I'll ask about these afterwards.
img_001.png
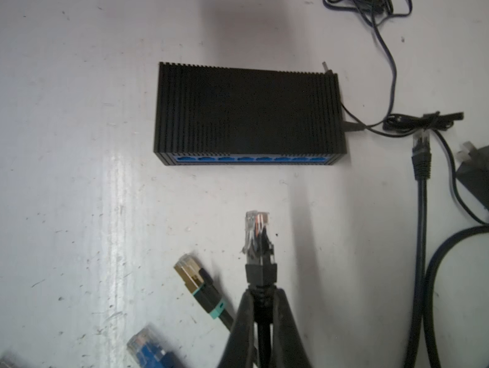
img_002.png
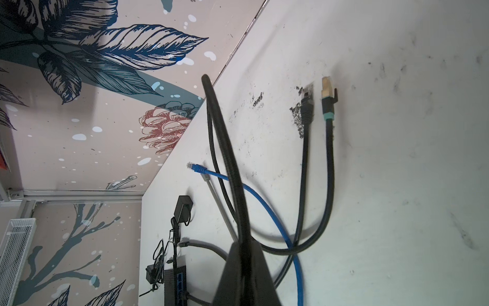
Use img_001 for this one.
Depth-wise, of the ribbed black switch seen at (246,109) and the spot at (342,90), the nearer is the ribbed black switch seen at (246,109).
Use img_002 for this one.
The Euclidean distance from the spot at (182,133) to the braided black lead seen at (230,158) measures 550 mm.
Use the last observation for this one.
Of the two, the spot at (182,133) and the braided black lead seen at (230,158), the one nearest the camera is the braided black lead seen at (230,158).
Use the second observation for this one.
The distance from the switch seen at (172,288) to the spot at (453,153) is 480 mm.
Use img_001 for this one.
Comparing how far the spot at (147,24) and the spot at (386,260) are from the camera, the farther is the spot at (147,24).
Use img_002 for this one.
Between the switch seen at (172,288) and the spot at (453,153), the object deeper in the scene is the switch seen at (172,288).
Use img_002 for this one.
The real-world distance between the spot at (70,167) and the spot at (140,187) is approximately 264 mm.
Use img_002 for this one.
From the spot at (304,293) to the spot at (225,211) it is 165 mm.
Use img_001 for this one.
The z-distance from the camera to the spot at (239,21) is 202 mm.
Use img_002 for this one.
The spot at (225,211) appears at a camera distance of 319 mm.
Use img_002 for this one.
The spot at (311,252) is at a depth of 192 mm.
